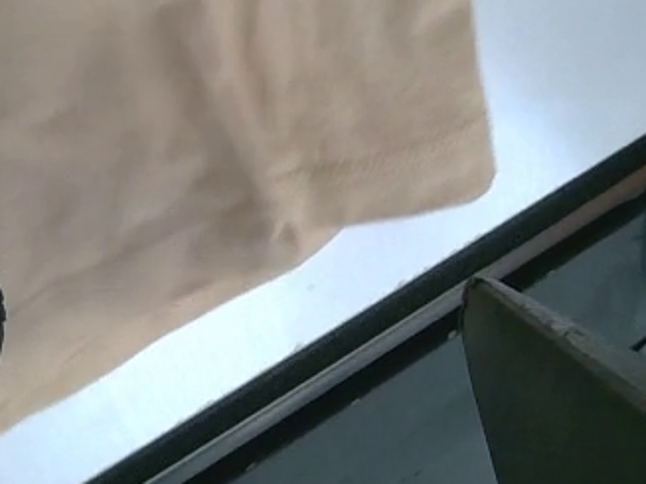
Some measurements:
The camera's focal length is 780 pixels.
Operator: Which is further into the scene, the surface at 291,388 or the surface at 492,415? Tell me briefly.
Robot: The surface at 291,388, by depth.
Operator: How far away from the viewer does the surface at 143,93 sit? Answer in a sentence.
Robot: Its depth is about 18.9 centimeters.
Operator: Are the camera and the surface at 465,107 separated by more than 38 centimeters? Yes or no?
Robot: No
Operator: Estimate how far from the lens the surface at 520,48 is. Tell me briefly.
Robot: Depth: 26.2 centimeters.
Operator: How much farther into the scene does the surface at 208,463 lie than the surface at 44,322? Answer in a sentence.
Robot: It's 7.9 centimeters deeper.
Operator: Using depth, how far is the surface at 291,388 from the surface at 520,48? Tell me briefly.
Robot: Estimated: 14.2 centimeters.
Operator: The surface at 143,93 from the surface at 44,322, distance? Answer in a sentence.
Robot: I get 6.7 centimeters.
